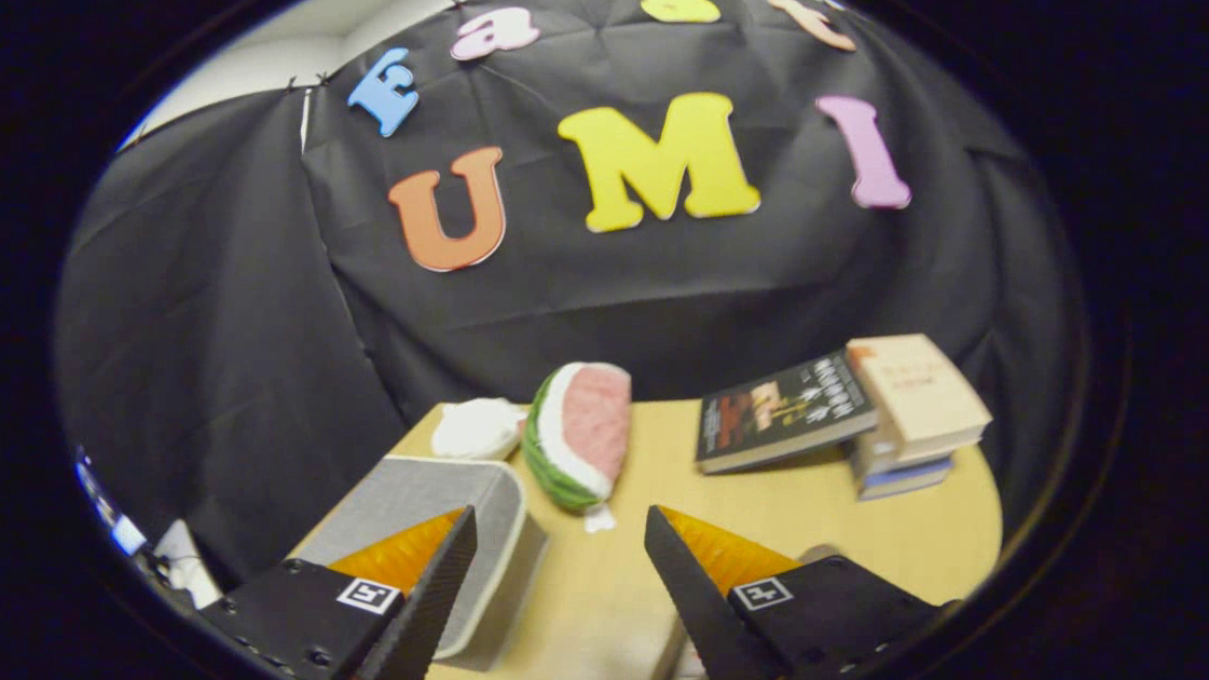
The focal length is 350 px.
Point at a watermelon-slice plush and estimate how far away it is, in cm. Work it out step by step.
Pixel: (575, 440)
Edge pixels: (524, 434), (625, 452)
Apparent size = sqrt((625 - 524)^2 + (452 - 434)^2) = 103 px
Real size: about 14.0 cm
Depth = focal length * real size / apparent size = 350 * 14.0 / 103 = 47.6 cm
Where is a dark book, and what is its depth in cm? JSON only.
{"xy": [775, 417], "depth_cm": 42.2}
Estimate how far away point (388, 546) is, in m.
0.095
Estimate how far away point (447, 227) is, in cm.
77.3
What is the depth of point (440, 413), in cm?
80.7
